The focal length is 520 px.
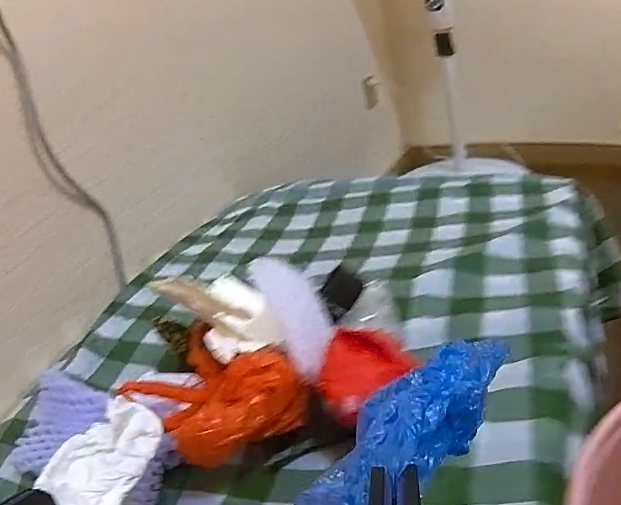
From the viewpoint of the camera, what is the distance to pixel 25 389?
447 mm

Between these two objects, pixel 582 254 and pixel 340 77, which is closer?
pixel 582 254

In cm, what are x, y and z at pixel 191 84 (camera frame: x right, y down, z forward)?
(-17.5, -24.6, 71.1)

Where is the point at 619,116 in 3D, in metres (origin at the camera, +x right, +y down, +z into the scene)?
(0.933, -0.475, 1.381)

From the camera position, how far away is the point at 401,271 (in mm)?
464

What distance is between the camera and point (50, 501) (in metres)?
0.196

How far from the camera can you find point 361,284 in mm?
376

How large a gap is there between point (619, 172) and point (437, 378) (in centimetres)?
157.1

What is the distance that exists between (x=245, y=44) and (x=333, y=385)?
0.716m

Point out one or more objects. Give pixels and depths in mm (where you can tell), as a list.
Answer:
- crumpled blue plastic bag (416, 416): 137 mm
- cable (12, 49)

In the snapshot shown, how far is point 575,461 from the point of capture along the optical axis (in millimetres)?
243

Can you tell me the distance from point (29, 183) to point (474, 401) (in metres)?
0.485

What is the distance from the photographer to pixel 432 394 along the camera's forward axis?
0.470 ft

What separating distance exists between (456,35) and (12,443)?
1.521 m

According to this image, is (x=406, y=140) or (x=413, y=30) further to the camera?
(x=406, y=140)

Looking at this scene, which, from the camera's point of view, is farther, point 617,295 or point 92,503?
point 617,295

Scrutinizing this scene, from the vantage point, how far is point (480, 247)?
1.495ft

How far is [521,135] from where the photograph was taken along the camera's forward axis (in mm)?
1530
